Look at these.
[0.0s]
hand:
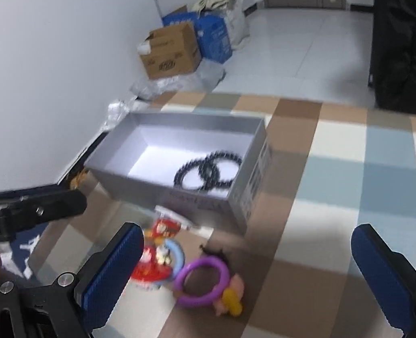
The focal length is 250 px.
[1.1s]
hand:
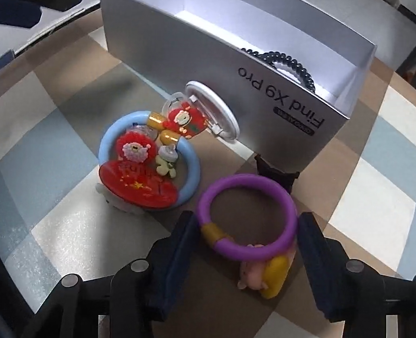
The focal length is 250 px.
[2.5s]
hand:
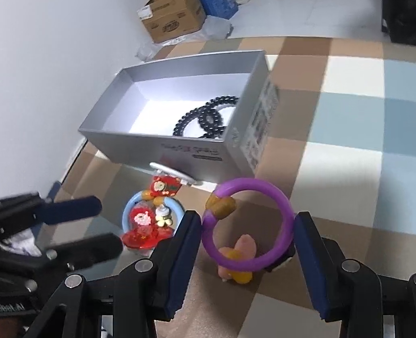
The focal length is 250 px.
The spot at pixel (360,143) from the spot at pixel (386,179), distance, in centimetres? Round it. 4 centimetres.
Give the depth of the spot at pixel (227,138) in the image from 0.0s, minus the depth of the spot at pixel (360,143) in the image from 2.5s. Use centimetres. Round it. 10 centimetres.
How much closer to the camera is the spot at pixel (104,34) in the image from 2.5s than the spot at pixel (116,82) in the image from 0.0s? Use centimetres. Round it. 17 centimetres.
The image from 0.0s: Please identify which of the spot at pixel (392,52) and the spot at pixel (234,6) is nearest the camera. The spot at pixel (392,52).
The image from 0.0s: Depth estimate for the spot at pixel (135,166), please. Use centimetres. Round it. 33 centimetres.
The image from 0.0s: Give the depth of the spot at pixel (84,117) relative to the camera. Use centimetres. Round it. 104 centimetres.
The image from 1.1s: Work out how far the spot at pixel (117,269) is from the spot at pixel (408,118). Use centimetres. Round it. 27 centimetres.
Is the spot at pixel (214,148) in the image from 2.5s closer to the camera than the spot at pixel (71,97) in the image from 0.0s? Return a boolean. True
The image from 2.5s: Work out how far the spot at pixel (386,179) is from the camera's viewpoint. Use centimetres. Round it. 15 centimetres.
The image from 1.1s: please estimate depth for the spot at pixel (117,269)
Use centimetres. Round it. 12 centimetres.
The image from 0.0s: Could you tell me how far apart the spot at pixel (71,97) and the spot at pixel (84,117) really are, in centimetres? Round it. 12 centimetres.
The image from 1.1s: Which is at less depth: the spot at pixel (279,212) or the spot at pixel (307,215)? The spot at pixel (307,215).
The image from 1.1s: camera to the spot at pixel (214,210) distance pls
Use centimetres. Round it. 13 centimetres.
